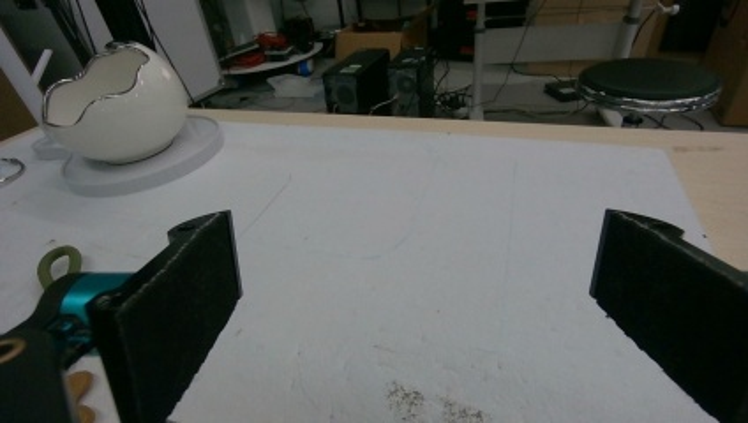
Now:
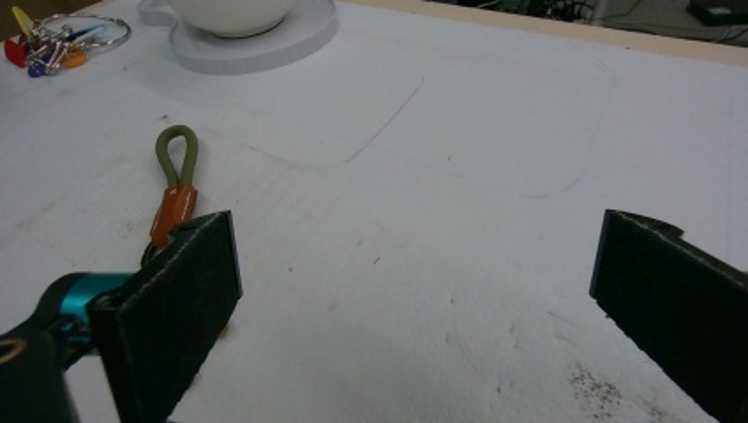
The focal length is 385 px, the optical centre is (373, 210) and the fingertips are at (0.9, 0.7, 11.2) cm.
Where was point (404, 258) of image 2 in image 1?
[262, 325]
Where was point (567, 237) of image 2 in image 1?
[393, 284]
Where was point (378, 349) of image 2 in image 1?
[234, 406]
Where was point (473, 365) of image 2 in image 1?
[312, 402]
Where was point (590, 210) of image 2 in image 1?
[412, 261]
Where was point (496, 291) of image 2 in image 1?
[335, 338]
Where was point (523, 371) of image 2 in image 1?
[351, 397]
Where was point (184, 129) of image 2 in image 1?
[68, 249]
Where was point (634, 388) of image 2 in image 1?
[434, 390]
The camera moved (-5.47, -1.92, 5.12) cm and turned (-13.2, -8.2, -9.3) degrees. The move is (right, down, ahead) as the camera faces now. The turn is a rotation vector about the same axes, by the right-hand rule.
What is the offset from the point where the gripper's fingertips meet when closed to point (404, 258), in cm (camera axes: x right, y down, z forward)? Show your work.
Match in image 1: (262, 325)
Lens distortion: small
Corrected for the turn = (262, 325) rotated by (13.2, 8.2, 9.3) degrees = (314, 218)
Disparity in x = 314 - 404 = -90 px
Pixels from centre = 314 - 373 = -59 px
Depth = (focal length * move right - pixels from centre * move ahead) / disparity = (385 * (-5.47) - (-59) * 5.12) / (-90) = (-2105.95 - (-302.08)) / (-90) = -1803.87 / (-90) = 20.0 cm
Right of the camera = (x - centre x) * depth / focal length = (404 - 373) * 20.0 / 385 = 1.6 cm
Down from the camera = (y - centre y) * depth / focal length = (258 - 210) * 20.0 / 385 = 2.5 cm
Offset = (right, down, depth) - fingertips = (1.6, 2.5, 20.0) - (0.9, 0.7, 11.2) = (0.7, 1.8, 8.8) cm
Between the fingers? no
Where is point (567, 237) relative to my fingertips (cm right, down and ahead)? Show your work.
Match in image 1: (393, 284)
Lens distortion: small
Corrected for the turn = (393, 284) rotated by (13.2, 8.2, 9.3) degrees = (443, 202)
Disparity in x = 443 - 567 = -124 px
Pixels from centre = 443 - 373 = 70 px
Depth = (focal length * move right - pixels from centre * move ahead) / disparity = (385 * (-5.47) - 70 * 5.12) / (-124) = (-2105.95 - 358.4) / (-124) = -2464.35 / (-124) = 19.9 cm
Right of the camera = (x - centre x) * depth / focal length = (567 - 373) * 19.9 / 385 = 10.0 cm
Down from the camera = (y - centre y) * depth / focal length = (237 - 210) * 19.9 / 385 = 1.4 cm
Offset = (right, down, depth) - fingertips = (10.0, 1.4, 19.9) - (0.9, 0.7, 11.2) = (9.1, 0.7, 8.7) cm
Between the fingers? no
